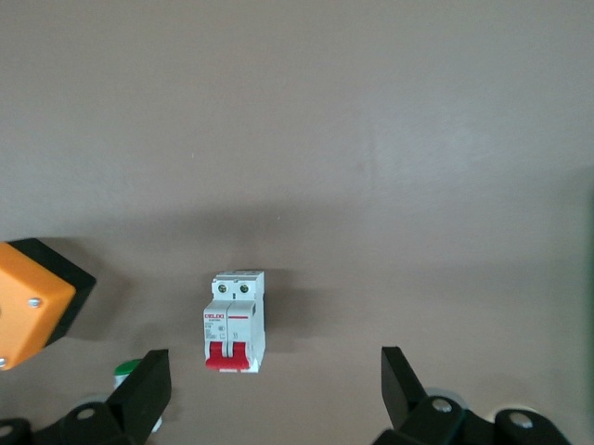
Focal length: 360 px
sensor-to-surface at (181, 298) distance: 34.3 centimeters
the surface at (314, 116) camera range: 31.8 centimeters
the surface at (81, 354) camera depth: 35.6 centimeters
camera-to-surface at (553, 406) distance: 32.7 centimeters
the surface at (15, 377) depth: 36.3 centimeters
